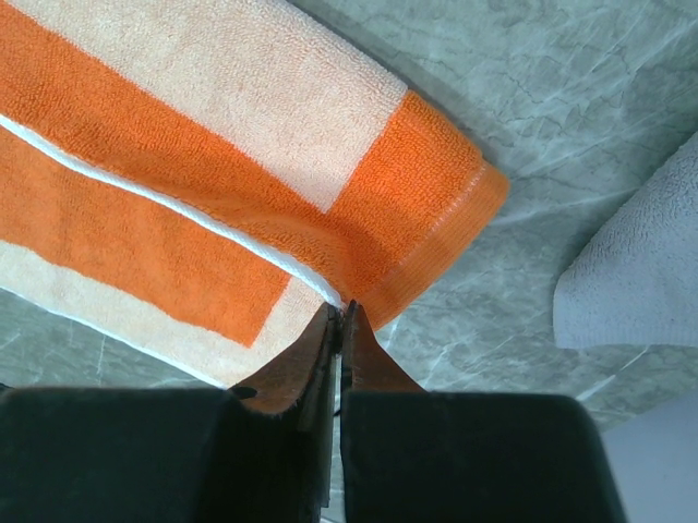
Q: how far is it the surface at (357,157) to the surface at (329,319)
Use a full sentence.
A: The distance from the surface at (357,157) to the surface at (329,319) is 3.0 inches.
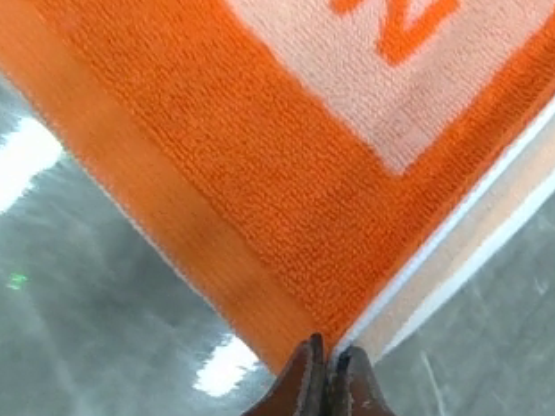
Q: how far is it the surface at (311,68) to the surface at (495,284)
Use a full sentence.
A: The distance from the surface at (311,68) to the surface at (495,284) is 3.8 inches.
